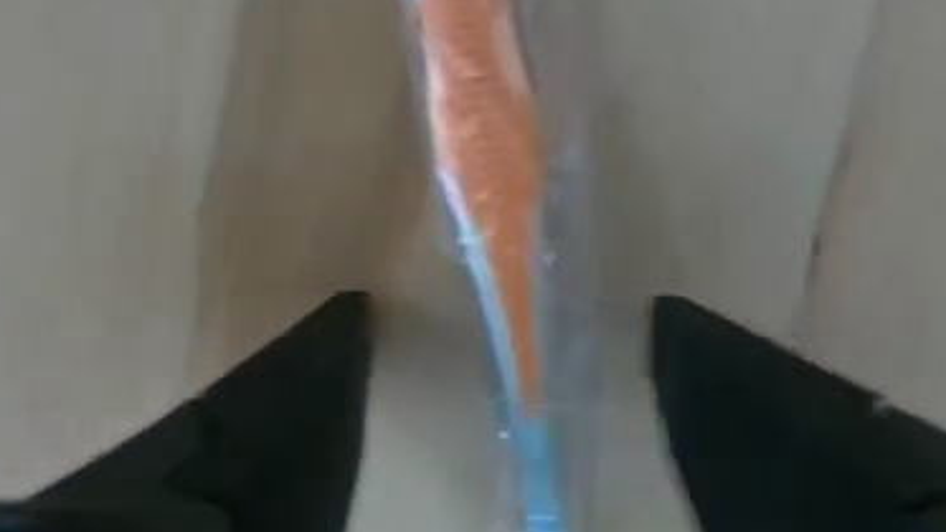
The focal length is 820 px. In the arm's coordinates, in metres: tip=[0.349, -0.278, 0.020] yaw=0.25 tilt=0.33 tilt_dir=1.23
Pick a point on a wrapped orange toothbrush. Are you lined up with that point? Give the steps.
Wrapped orange toothbrush: pixel (478, 163)
Going straight down, the gripper lands at: (507, 335)
Error right in the picture ≈ -0.007 m
Error up in the picture ≈ 0.024 m
Picture right, in the arm's axes = (cos(yaw), sin(yaw)) = (cos(0.25), sin(0.25)) = (0.969, 0.247)
Picture up, in the arm's axes = (-sin(yaw), cos(yaw)) = (-0.247, 0.969)
Move = error right · picture right + error up · picture up = -0.007 · (0.969, 0.247) + 0.024 · (-0.247, 0.969) = (-0.013, 0.022) m
Target = tip + move = (0.349, -0.278) + (-0.013, 0.022) = (0.336, -0.256) m
Distance to move = √((-0.013)² + 0.022²) = 0.026 m
Lined up (within 0.02 m)? 0.026 ≥ 0.02, so no
